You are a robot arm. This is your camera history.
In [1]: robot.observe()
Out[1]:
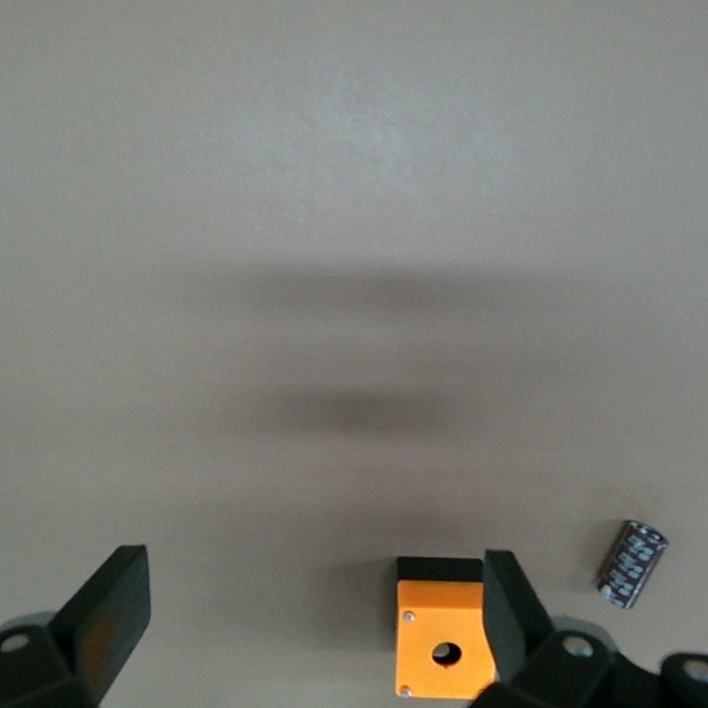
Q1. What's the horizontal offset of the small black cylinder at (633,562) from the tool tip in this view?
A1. 222 millimeters right.

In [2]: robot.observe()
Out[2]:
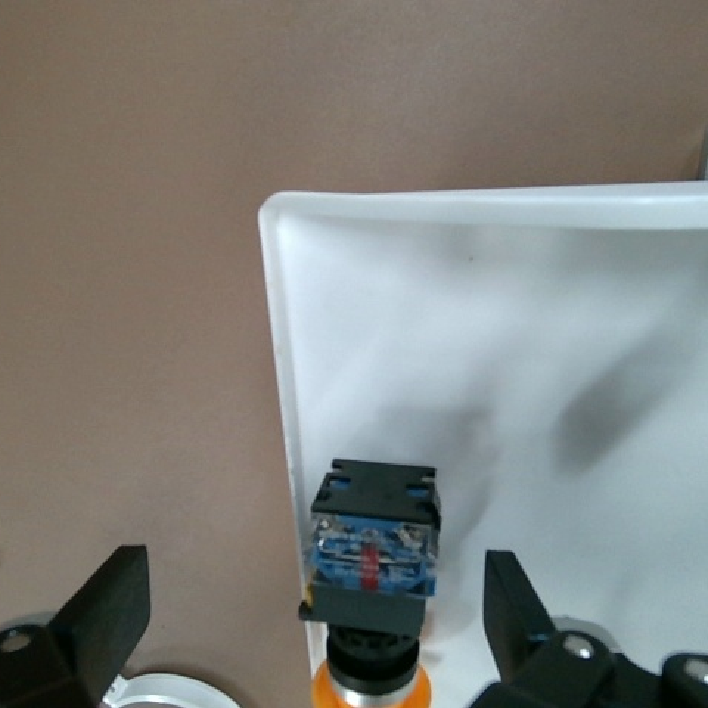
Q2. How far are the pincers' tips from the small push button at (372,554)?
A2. 15 millimeters.

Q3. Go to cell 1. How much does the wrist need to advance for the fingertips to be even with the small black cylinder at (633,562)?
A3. 252 millimeters.

